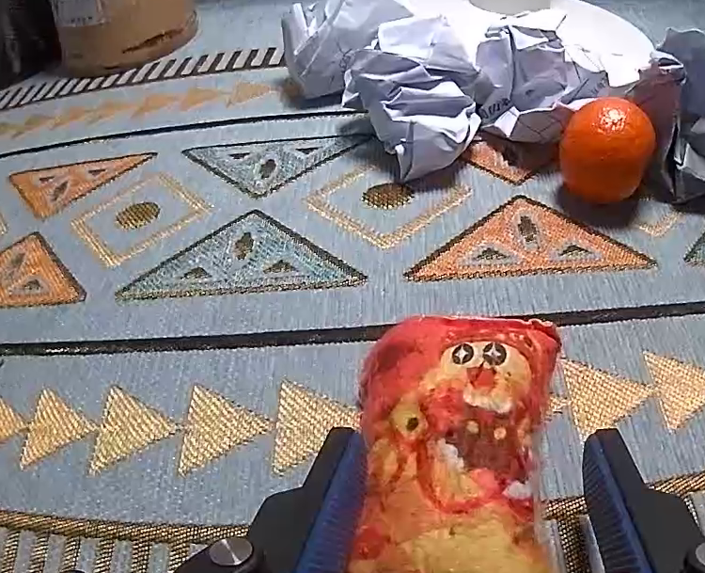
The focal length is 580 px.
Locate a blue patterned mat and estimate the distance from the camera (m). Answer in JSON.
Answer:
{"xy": [7, 420], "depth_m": 0.157}

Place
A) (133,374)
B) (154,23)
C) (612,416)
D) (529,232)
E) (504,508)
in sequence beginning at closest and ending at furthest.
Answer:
1. (504,508)
2. (612,416)
3. (133,374)
4. (529,232)
5. (154,23)

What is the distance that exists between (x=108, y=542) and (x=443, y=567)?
0.087 m

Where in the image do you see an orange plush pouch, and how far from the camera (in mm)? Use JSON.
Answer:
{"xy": [462, 485], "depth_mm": 108}

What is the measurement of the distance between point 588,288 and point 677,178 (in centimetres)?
6.8

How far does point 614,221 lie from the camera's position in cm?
19.8

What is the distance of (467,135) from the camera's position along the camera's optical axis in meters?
0.211

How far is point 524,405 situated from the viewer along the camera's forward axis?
0.406ft

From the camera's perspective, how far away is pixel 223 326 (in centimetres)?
17.7

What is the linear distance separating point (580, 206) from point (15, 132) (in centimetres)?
30.3

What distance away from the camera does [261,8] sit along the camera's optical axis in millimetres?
367

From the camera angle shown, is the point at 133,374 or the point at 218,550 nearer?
the point at 218,550

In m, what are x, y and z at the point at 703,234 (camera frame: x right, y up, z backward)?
(0.132, 0.020, -0.190)

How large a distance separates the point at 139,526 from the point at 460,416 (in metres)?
0.087

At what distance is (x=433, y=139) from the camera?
0.203 m

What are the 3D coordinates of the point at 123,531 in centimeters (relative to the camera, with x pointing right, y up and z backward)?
(-6.2, -6.1, -13.2)

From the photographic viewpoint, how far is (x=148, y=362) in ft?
0.555

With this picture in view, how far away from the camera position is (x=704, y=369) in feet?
0.488

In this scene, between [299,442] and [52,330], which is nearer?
[299,442]
